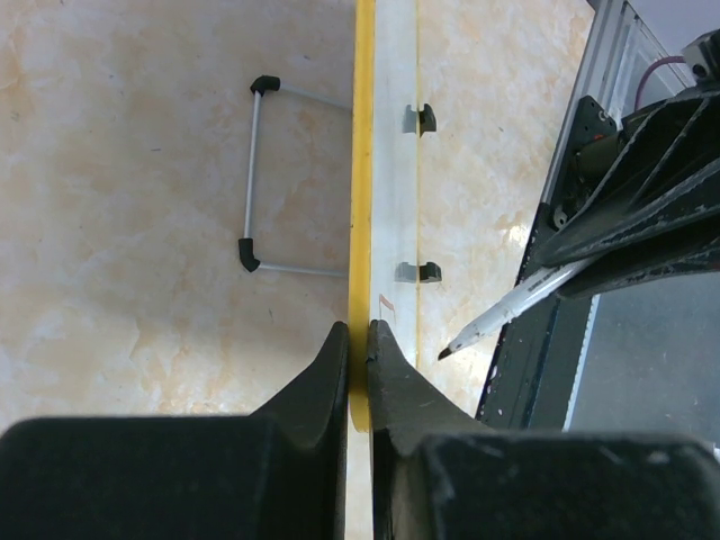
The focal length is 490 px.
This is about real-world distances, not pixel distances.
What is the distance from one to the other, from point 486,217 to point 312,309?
225mm

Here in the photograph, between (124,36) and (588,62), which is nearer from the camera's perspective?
(124,36)

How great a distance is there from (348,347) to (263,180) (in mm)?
281

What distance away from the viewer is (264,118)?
390 millimetres

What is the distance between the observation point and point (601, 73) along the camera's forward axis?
65.4cm

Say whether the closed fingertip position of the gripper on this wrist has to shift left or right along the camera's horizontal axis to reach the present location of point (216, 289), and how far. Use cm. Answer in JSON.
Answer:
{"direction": "left", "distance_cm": 10.5}

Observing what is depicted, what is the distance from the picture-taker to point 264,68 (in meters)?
0.396

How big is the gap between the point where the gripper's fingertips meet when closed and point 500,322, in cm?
7.2

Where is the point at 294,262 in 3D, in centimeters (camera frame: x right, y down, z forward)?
(-5.3, -0.6, 38.9)

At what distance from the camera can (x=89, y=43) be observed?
329mm

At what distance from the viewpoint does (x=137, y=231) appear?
1.088 ft

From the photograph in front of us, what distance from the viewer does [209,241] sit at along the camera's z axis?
1.170 ft

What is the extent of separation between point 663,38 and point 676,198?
2.517 ft

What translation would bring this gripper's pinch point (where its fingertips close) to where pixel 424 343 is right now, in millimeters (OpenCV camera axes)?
(59, 49, 300)

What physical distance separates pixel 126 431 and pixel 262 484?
0.42 inches

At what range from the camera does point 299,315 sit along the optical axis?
0.387 m

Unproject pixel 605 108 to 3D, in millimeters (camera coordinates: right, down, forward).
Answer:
(331, -217, 649)

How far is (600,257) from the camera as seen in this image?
181 mm

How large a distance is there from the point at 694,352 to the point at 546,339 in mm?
323

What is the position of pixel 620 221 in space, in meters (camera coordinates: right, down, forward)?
(0.093, -0.018, 0.173)

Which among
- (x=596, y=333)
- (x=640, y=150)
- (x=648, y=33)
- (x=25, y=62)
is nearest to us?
(x=640, y=150)

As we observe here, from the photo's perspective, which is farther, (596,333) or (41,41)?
(596,333)

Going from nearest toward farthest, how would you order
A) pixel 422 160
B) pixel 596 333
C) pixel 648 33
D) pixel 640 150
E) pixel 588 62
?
pixel 640 150 < pixel 422 160 < pixel 596 333 < pixel 588 62 < pixel 648 33

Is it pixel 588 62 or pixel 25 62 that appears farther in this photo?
pixel 588 62

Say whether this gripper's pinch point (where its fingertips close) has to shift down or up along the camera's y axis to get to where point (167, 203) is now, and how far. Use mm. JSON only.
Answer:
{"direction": "up", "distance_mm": 67}

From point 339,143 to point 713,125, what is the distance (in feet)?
0.985

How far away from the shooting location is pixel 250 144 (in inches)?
15.01
